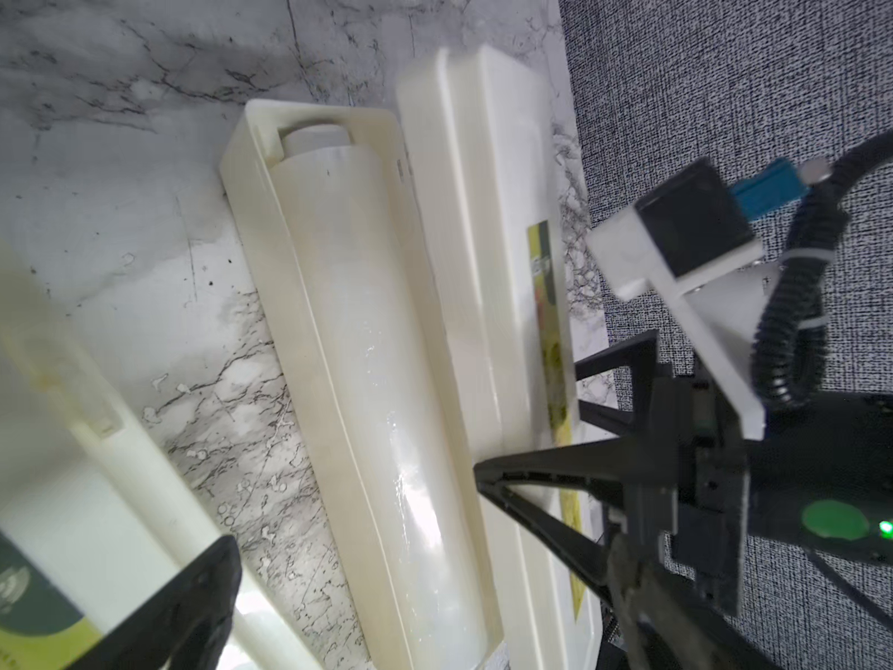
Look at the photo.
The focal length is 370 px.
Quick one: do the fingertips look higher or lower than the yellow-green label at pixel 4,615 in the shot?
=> Higher.
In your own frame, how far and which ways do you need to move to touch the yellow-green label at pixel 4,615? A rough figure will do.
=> Left: 109 mm / down: 16 mm / back: 5 mm.
